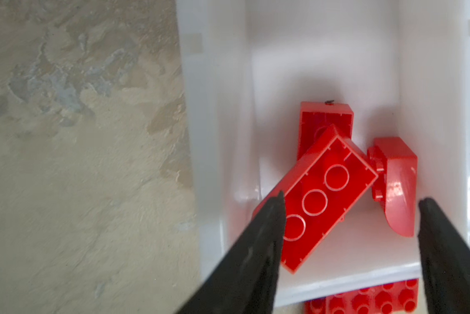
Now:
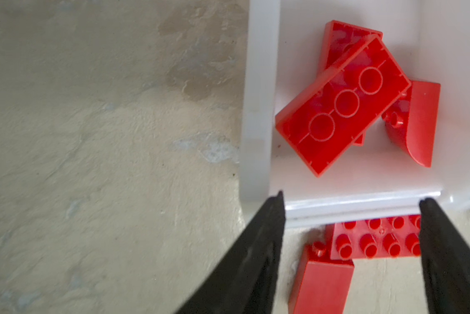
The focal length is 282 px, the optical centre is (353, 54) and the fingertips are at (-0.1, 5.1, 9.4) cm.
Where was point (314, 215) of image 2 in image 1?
[302, 295]
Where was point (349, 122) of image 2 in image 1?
[318, 219]
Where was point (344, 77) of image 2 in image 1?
[309, 178]
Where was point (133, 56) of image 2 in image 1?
[128, 157]
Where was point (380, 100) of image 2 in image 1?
[348, 194]
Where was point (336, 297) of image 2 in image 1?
out of view
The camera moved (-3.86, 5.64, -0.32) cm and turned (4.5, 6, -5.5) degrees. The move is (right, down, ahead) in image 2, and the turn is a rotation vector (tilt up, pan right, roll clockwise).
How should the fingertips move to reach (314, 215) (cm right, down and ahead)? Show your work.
Same point in image 1: (302, 295)
Lens distortion: small
Without the rotation = (302, 295) rotated by (-4.5, -6, 5.5) degrees = (239, 336)
Disparity in y = 336 - 215 = 121 px
Pixels from centre = 336 - 54 = 282 px
Depth = (focal length * move down - pixels from centre * move ahead) / disparity = (282 * 5.64 - 282 * (-0.32)) / 121 = (1590.48 - (-90.24)) / 121 = 1680.72 / 121 = 13.9 cm
Right of the camera ~ -1.9 cm
Down from the camera ~ 7.4 cm
Offset = (right, down, depth) - fingertips = (-1.9, 7.4, 13.9) - (-0.1, 5.1, 9.4) = (-1.8, 2.3, 4.5) cm
Between the fingers? no
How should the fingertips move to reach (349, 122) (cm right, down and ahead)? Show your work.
Same point in image 1: (318, 219)
Lens distortion: small
Without the rotation = (318, 219) rotated by (-4.5, -6, 5.5) degrees = (267, 248)
Disparity in y = 248 - 122 = 126 px
Pixels from centre = 248 - 54 = 194 px
Depth = (focal length * move down - pixels from centre * move ahead) / disparity = (282 * 5.64 - 194 * (-0.32)) / 126 = (1590.48 - (-62.08)) / 126 = 1652.56 / 126 = 13.1 cm
Right of the camera ~ -0.2 cm
Down from the camera ~ 2.9 cm
Offset = (right, down, depth) - fingertips = (-0.2, 2.9, 13.1) - (-0.1, 5.1, 9.4) = (-0.1, -2.2, 3.7) cm
Between the fingers? no
